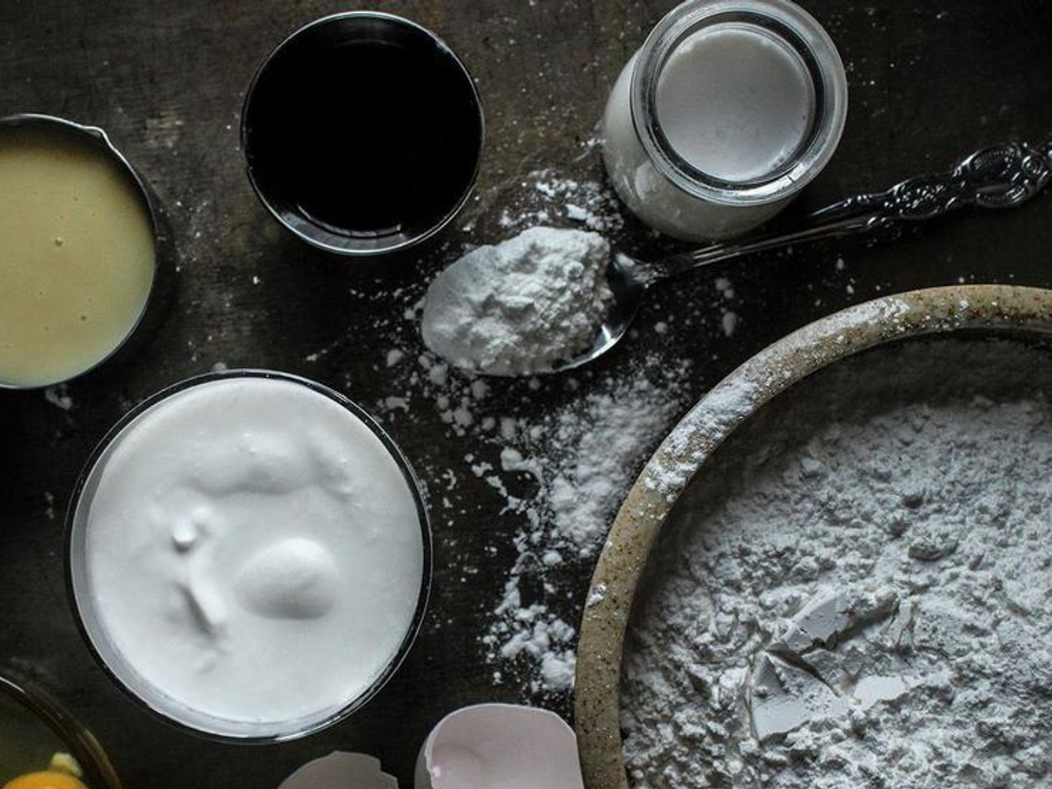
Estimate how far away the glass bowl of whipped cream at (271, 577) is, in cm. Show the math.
Edge pixels: (248, 369), (248, 741)
Actual size ≈ 9.8 cm
Size in the image = 741 − 369 = 372 px
Focal length ≈ 1380 px
Distance from the camera = focal length × actual size ÷ size in the image = 1380 × 9.8 ÷ 372 = 36.4 cm
